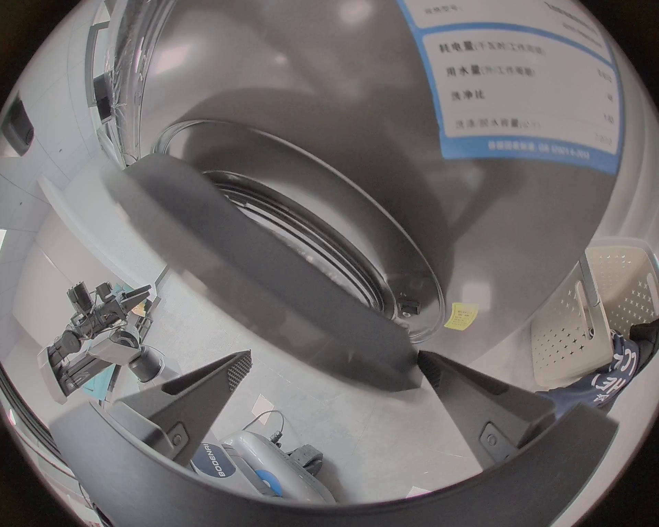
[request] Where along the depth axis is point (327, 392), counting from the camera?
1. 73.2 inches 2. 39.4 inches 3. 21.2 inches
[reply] 3
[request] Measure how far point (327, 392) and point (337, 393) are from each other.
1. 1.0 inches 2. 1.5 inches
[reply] 2
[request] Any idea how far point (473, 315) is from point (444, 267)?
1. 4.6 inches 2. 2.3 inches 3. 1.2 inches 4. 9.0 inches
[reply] 2
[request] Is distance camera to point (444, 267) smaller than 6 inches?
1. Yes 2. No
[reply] 1
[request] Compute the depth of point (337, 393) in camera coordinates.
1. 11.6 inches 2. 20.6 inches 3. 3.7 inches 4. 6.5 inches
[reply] 2
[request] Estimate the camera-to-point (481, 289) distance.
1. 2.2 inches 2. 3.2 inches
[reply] 2
